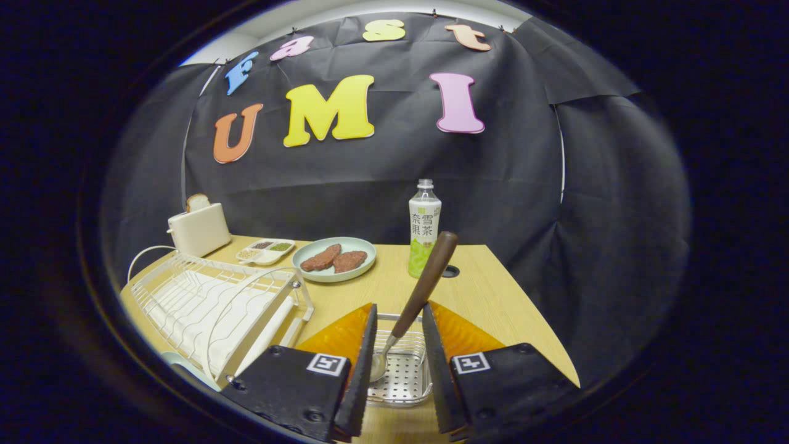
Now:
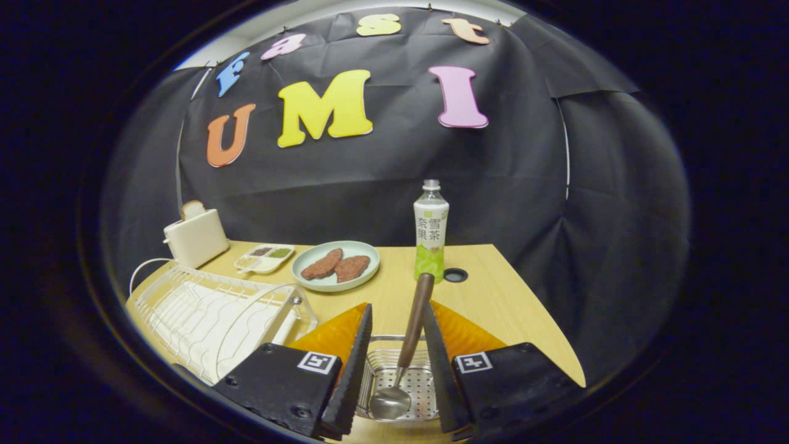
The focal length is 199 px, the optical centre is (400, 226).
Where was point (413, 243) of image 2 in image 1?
[408, 239]
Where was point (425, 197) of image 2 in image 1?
[419, 195]
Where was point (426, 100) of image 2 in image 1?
[426, 105]
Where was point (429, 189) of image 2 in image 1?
[423, 187]
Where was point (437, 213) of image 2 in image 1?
[430, 209]
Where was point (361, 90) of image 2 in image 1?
[365, 95]
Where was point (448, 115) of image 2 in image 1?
[446, 121]
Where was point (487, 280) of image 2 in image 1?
[478, 277]
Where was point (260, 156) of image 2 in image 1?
[266, 154]
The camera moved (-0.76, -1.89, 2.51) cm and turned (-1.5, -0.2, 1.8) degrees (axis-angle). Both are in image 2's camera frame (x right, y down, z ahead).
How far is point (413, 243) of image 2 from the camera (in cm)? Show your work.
In image 1: (408, 239)
Lens distortion: small
Without the rotation = (408, 239) rotated by (1.5, 0.2, -1.8) degrees = (409, 234)
Parallax in y = 234 - 243 = -9 px, too small to triangulate
Depth by eye ≈ 61.8 cm
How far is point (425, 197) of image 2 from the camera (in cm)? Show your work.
In image 1: (419, 195)
Lens distortion: small
Without the rotation = (419, 195) rotated by (1.5, 0.2, -1.8) degrees = (419, 189)
Parallax in y = 189 - 197 = -8 px, too small to triangulate
Depth by eye ≈ 30.3 cm
